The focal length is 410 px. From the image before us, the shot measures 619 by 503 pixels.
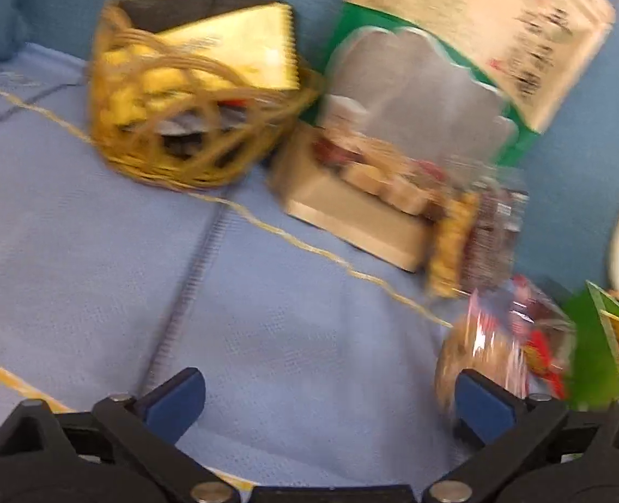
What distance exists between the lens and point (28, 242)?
0.507ft

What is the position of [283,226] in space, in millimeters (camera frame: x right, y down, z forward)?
(-16, -16, 258)

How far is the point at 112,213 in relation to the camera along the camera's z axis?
0.194m

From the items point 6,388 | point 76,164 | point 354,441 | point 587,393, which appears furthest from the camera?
point 587,393

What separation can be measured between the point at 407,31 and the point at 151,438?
0.248 metres

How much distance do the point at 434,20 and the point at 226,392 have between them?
241 mm

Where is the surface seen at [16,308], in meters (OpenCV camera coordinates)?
(-0.119, 0.020, 0.131)

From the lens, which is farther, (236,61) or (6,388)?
(236,61)

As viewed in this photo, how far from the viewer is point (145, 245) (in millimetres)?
191

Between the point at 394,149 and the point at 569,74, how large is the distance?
169 mm

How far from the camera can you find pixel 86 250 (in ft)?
0.558

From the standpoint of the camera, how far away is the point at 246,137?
217 mm

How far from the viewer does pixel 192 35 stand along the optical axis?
0.184 meters

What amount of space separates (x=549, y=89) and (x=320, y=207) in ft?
0.657

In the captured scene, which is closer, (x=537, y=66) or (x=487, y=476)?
(x=487, y=476)

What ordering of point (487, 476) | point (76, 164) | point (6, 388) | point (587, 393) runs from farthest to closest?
point (587, 393), point (76, 164), point (6, 388), point (487, 476)

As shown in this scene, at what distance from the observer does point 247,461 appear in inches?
5.56

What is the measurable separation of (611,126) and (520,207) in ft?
0.519

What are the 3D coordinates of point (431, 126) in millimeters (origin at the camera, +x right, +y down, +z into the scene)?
(77, -81, 244)

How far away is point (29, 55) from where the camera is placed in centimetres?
25.6

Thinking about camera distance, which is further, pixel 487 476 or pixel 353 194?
pixel 353 194

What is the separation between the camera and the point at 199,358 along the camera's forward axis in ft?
0.542

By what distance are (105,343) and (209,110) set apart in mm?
116
